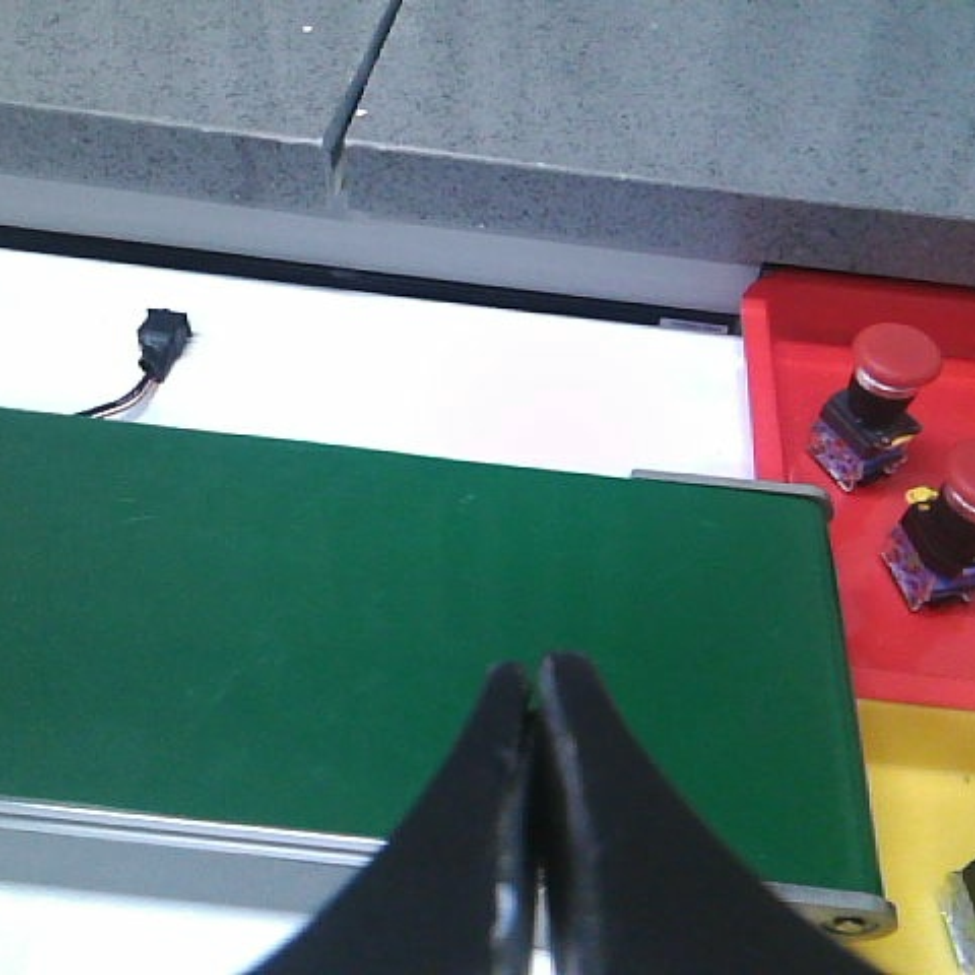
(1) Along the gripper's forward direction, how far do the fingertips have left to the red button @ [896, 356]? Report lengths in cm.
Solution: 32.1 centimeters.
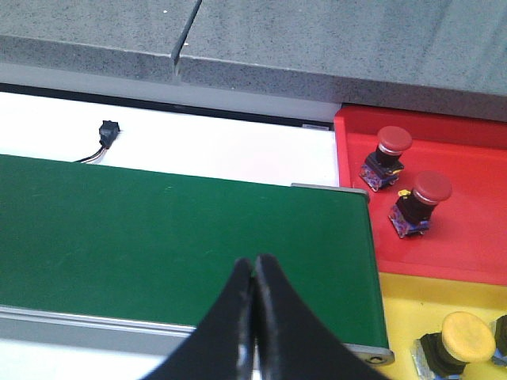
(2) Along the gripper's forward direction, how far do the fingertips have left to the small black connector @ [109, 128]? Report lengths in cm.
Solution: 40.4 centimeters.
